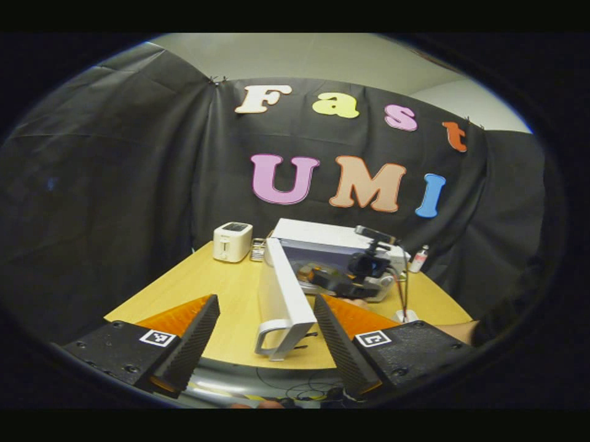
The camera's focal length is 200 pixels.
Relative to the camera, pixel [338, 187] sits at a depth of 87 centimeters.
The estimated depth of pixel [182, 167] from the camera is 78 centimeters.
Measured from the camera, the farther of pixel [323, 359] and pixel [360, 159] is pixel [360, 159].
